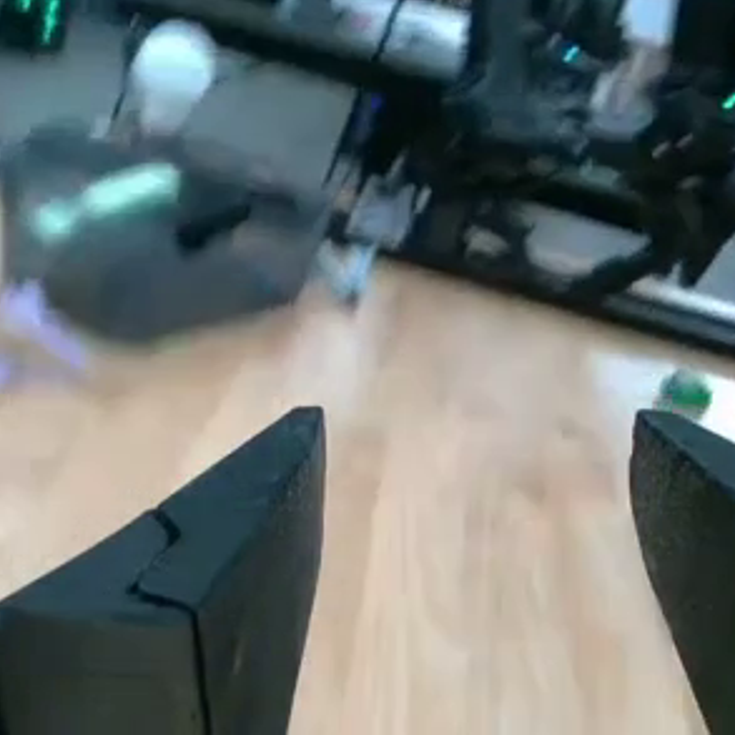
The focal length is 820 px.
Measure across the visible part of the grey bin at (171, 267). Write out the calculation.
Actual span ≈ 20.0 cm
Edges: (3, 217), (313, 264)
Span in pixels = √((313 − 3)² + (264 − 217)²) = 314 px
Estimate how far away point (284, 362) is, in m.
0.51
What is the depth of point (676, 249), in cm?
58.0
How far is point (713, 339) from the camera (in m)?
0.74
